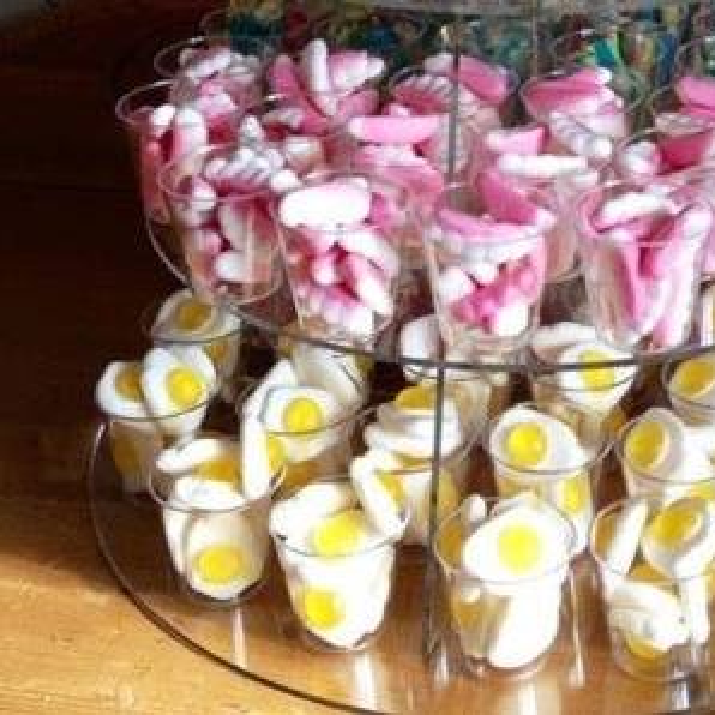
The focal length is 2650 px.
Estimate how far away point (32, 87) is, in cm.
143.0
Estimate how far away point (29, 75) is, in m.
1.430
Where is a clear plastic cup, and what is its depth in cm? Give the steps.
Location: (656, 601)
Opposite edges: (622, 500), (682, 677)
Apparent span = sqrt((682 - 622)^2 + (677 - 500)^2) = 187 px
True span ≈ 7.8 cm
Depth = focal length * true span / apparent span = 2650 * 7.8 / 187 = 110.5 cm
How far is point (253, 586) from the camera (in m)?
1.157
